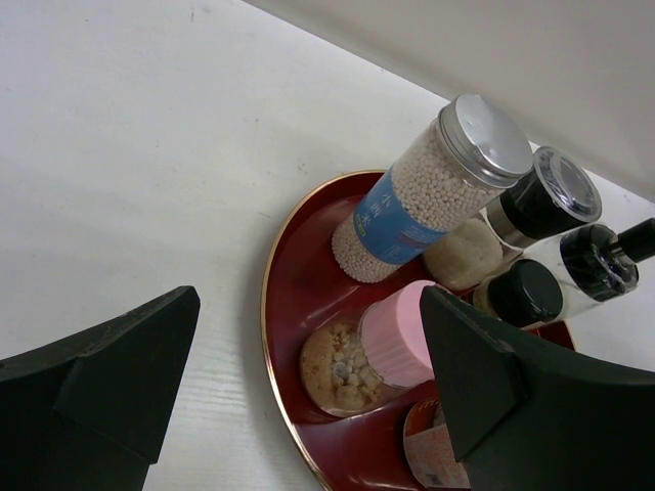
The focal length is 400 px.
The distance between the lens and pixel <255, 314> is 28 centimetres.
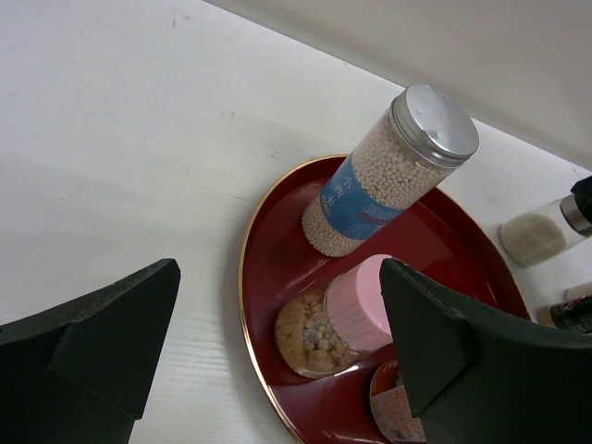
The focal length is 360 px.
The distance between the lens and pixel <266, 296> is 28 centimetres.
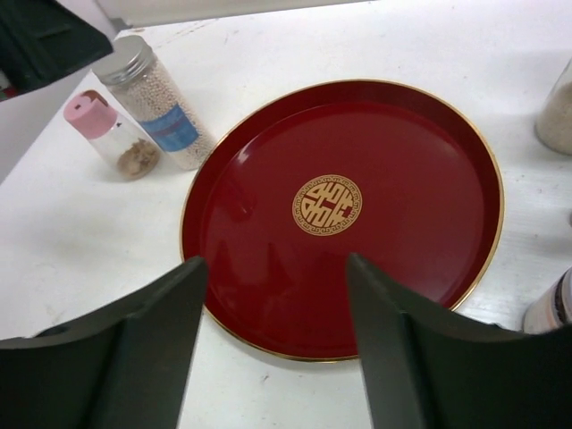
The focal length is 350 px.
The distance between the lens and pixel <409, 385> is 7 centimetres.
